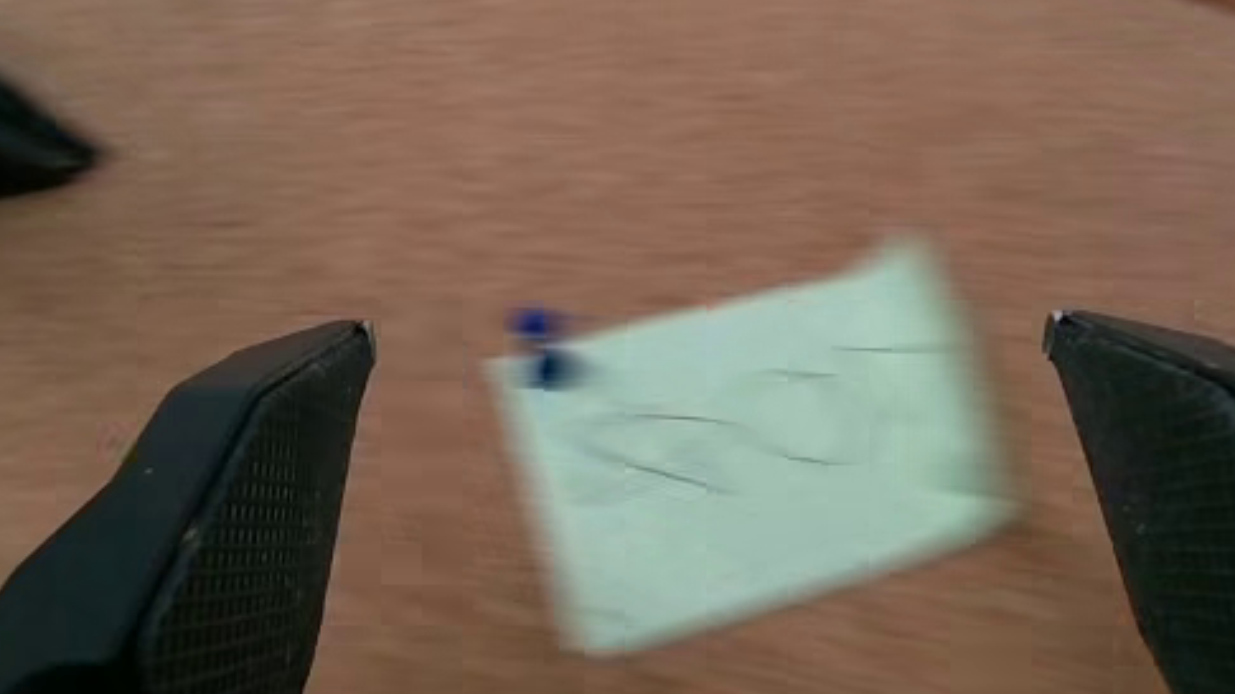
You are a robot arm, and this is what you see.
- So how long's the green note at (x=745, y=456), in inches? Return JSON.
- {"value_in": 2.9}
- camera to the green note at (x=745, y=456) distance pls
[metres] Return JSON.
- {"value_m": 0.150}
